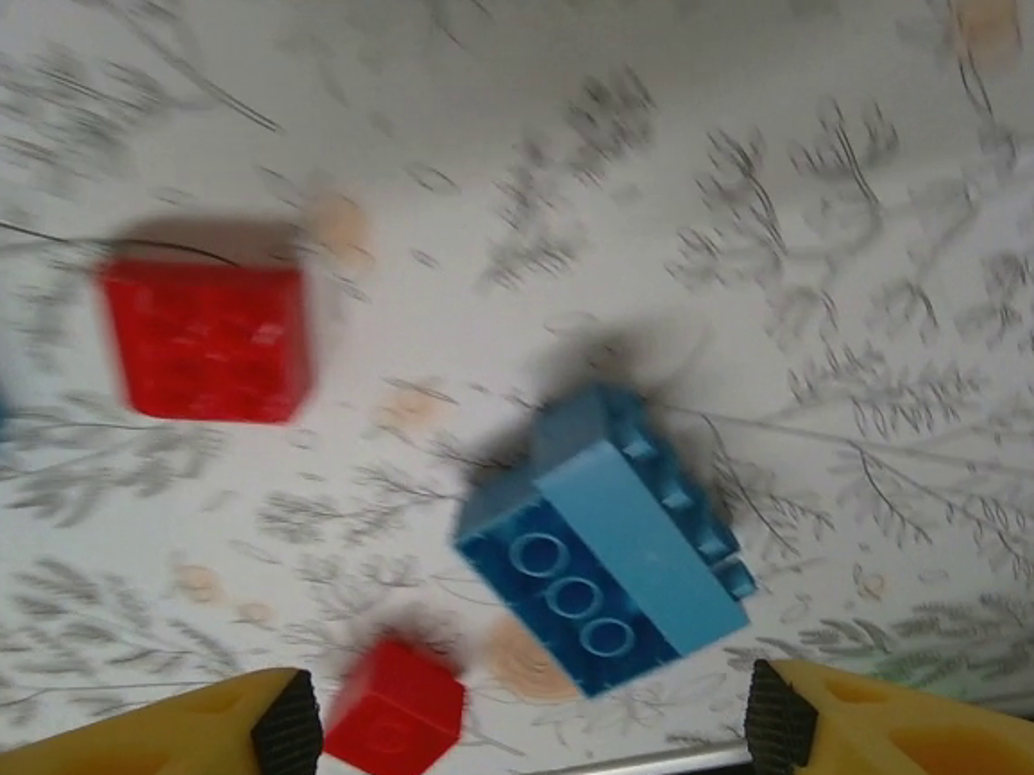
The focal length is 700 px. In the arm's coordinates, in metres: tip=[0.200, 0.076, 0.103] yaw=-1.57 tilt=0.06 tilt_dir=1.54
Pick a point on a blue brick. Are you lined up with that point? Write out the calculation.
Blue brick: pixel (609, 555)
Spot straight below the gripper: (544, 470)
Offset right in the image: about 0.015 m
Offset up in the image: about -0.021 m
Image right, in the arm's axes = (cos(yaw), sin(yaw)) = (cos(-1.57), sin(-1.57)) = (0.001, -1.000)
Image up, in the arm's axes = (-sin(yaw), cos(yaw)) = (1.000, 0.001)
Move = offset right * image right + offset up * image up = 0.015 * (0.001, -1.000) + (-0.021) * (1.000, 0.001) = (-0.021, -0.015) m
Target = tip + move = (0.200, 0.076) + (-0.021, -0.015) = (0.179, 0.061) m
Length of the move = sqrt((-0.021)^2 + (-0.015)^2) = 0.026 m
Lined up (within 0.02 m)? 0.026 >= 0.02, so no
